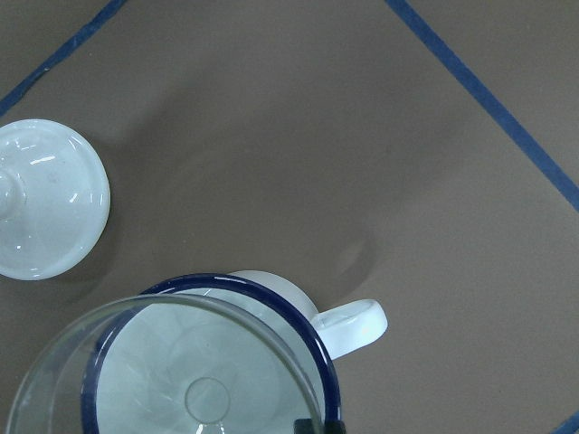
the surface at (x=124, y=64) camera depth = 29.0 centimetres
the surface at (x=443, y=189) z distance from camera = 26.1 centimetres
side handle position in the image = (x=353, y=325)
